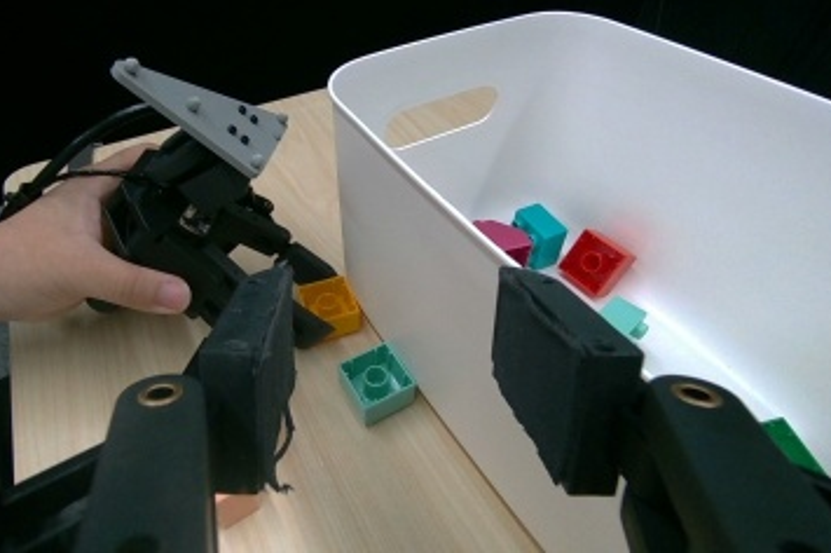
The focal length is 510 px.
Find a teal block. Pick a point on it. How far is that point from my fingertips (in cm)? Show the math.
Where the fingertips would meet: pixel (390, 300), depth ~ 11.2 cm
Teal block: pixel (378, 378), depth ~ 28.2 cm
Forward = object depth - fingertip depth = 28.2 - 11.2 = 17.0 cm
Right of the fingertips ~ 0.7 cm
Down from the fingertips ~ 5.3 cm
Straight-line distance = sqrt(forward**2 + right**2 + down**2) = sqrt(17.0**2 + 0.7**2 + 5.3**2) = 17.8 cm
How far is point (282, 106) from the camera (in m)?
0.528
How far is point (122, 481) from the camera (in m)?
0.053
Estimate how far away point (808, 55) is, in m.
1.287
